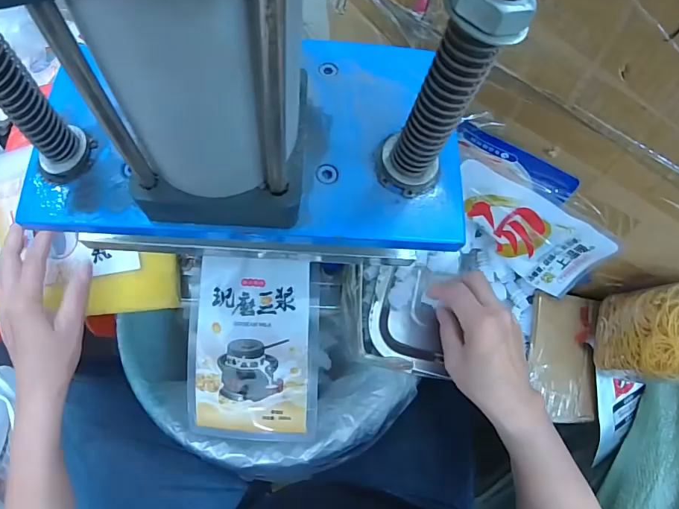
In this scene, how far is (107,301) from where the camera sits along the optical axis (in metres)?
0.40

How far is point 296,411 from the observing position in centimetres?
36.4

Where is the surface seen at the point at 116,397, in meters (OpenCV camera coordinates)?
(-0.261, 0.173, 0.481)

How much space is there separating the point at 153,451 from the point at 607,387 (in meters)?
0.50

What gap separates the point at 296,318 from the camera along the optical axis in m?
0.38

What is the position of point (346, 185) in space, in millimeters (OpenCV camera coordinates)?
(4, -33, 221)

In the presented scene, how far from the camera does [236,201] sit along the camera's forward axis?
18.8 centimetres

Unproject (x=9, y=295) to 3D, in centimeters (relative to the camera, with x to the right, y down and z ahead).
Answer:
(-25.5, 3.4, 28.9)

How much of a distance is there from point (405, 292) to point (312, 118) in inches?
9.28

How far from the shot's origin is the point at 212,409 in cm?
35.8

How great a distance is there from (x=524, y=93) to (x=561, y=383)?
0.28 m

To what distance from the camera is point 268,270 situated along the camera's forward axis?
0.38m

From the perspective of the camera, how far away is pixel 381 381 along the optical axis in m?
0.52

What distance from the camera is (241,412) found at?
0.36 m

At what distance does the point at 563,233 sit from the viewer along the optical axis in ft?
1.16
